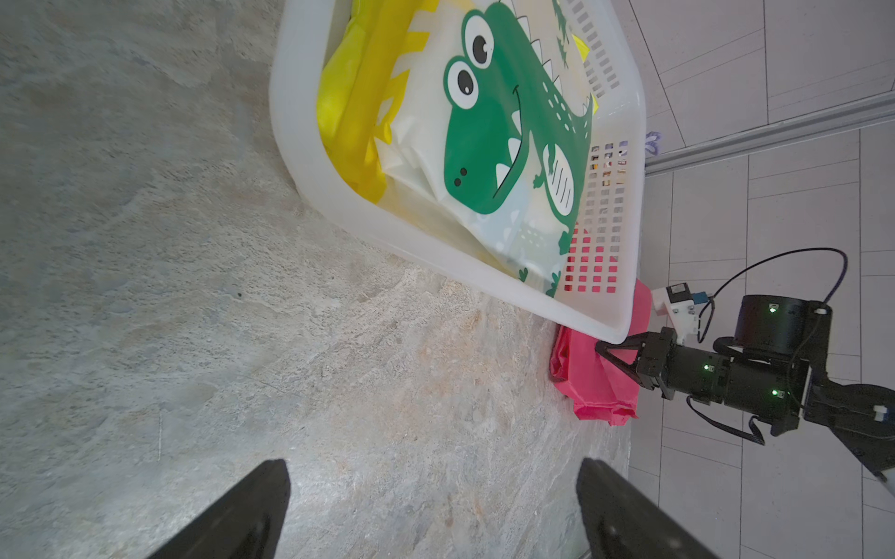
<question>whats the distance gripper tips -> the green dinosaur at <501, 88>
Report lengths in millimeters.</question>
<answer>199 millimeters</answer>
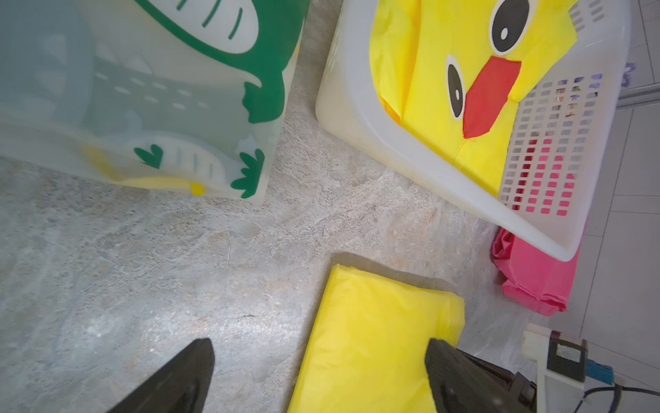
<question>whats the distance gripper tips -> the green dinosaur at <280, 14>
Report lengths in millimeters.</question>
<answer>169 millimeters</answer>
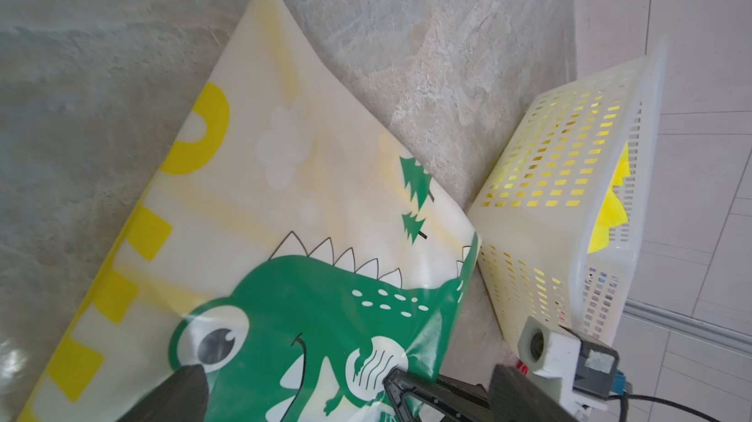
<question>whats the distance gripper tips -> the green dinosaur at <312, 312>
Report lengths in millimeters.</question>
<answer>68 millimeters</answer>
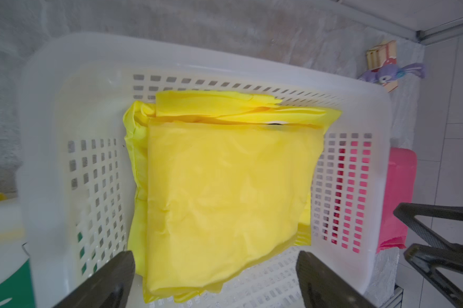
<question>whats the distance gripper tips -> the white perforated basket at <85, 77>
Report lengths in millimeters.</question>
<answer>113 millimeters</answer>
